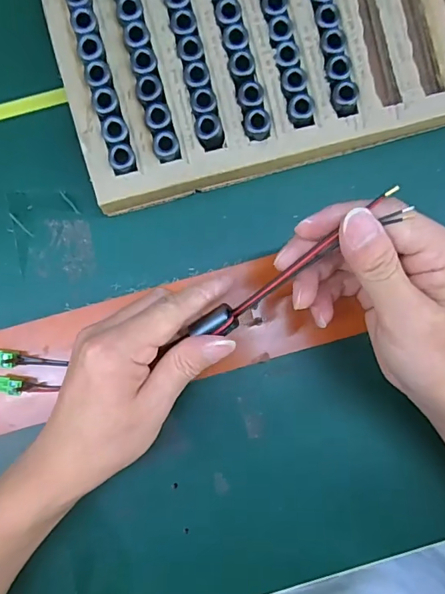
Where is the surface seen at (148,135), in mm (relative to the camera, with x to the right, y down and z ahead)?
(-50, -105, 324)

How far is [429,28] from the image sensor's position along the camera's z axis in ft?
1.157

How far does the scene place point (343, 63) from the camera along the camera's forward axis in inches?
13.09

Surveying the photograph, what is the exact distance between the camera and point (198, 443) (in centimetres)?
32.7

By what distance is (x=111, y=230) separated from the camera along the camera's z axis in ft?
1.122

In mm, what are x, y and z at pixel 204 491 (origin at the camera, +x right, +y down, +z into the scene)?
(-14, 147, 325)

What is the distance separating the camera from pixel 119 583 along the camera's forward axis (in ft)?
1.037

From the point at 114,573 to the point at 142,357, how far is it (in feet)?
0.613

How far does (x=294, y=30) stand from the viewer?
1.102ft

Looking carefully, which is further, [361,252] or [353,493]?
[353,493]

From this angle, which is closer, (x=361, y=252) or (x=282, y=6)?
(x=361, y=252)

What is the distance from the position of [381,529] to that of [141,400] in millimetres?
220

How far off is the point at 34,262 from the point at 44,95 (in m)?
0.116

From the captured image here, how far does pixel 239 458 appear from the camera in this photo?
1.076 ft

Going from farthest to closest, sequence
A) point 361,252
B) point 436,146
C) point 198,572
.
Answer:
point 436,146 → point 198,572 → point 361,252

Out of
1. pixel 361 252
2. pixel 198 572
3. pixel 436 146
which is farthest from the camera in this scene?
pixel 436 146

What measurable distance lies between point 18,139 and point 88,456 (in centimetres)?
23.4

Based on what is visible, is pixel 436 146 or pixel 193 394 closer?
pixel 193 394

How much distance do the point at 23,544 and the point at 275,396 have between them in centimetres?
19.4

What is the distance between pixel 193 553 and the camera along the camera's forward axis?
0.321 metres

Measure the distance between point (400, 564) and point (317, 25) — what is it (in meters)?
0.398

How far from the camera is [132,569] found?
0.317m

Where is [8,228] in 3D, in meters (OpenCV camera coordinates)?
(-0.156, -0.047, 0.339)
